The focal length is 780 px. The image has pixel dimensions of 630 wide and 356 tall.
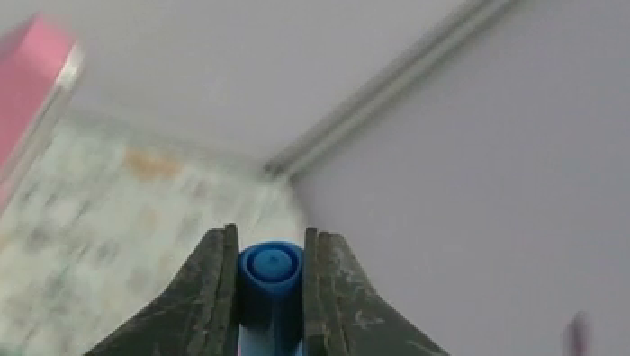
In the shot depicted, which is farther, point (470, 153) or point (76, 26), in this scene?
point (470, 153)

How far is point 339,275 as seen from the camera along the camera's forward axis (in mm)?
114

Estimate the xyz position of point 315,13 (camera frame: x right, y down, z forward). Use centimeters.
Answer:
(0.0, -16.5, 77.2)

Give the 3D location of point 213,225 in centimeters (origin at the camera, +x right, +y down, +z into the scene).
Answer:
(-10.4, 4.8, 78.3)

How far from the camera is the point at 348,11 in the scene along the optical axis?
0.794 metres

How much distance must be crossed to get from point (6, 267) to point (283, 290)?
18.70 inches

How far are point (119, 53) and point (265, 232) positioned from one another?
26.1 centimetres

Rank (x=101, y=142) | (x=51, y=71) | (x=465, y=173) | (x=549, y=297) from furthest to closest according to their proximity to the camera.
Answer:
(x=465, y=173) → (x=549, y=297) → (x=101, y=142) → (x=51, y=71)

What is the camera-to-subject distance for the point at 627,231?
751 mm

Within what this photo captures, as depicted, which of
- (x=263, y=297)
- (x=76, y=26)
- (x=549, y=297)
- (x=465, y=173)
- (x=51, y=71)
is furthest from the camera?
(x=465, y=173)

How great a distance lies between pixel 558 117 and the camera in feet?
2.657

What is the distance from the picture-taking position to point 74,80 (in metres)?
0.406

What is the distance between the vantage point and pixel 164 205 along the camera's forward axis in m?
0.741

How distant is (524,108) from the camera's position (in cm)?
83.2

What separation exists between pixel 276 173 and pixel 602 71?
0.398 metres

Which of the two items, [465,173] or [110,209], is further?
[465,173]

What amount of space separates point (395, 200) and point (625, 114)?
0.268m

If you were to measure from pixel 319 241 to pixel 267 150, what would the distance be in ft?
2.693

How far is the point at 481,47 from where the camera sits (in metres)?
0.875

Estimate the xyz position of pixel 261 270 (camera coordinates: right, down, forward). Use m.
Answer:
(-0.009, 0.016, 0.132)

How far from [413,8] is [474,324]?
342mm

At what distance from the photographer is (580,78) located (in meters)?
0.803
